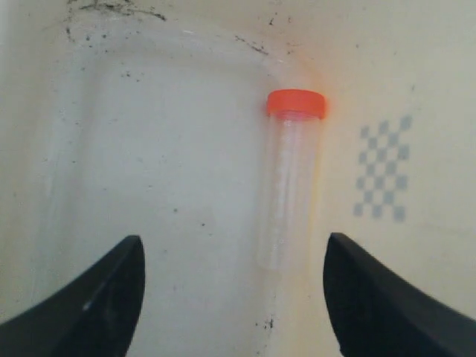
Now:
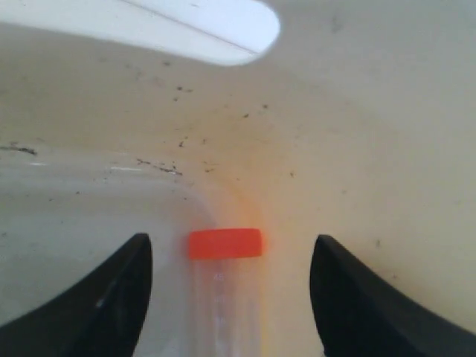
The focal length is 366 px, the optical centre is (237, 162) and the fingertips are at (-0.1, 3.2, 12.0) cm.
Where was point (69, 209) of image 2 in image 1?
[187, 67]
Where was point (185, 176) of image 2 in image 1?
[270, 56]
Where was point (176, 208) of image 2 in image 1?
[262, 80]
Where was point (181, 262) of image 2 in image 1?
[260, 118]
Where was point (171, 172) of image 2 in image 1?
[260, 52]
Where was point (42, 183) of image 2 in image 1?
[169, 45]
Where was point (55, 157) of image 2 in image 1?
[178, 24]
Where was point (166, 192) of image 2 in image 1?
[254, 67]
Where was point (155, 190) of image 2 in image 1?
[247, 65]
